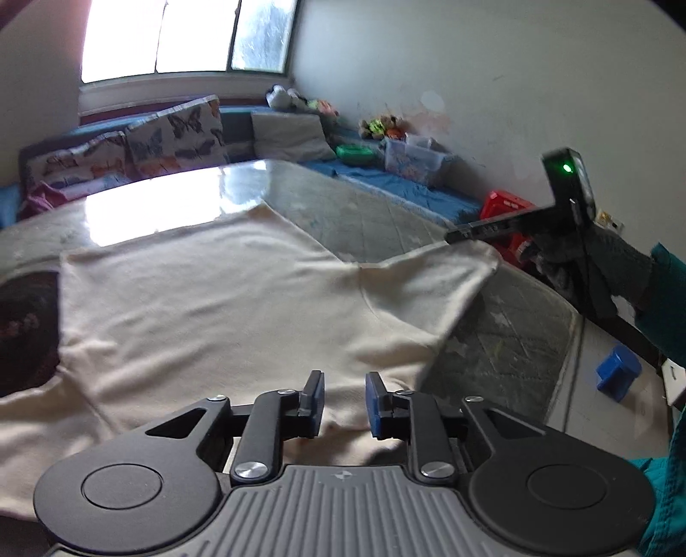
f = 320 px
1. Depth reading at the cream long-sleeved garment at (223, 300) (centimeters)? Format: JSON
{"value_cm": 25.9}
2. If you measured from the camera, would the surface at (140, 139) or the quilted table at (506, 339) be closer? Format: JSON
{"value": "quilted table at (506, 339)"}
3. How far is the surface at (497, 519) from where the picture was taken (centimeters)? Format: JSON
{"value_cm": 4.5}
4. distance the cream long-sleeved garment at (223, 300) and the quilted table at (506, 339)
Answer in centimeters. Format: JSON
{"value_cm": 26.6}
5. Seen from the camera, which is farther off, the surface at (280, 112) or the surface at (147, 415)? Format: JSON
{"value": "surface at (280, 112)"}
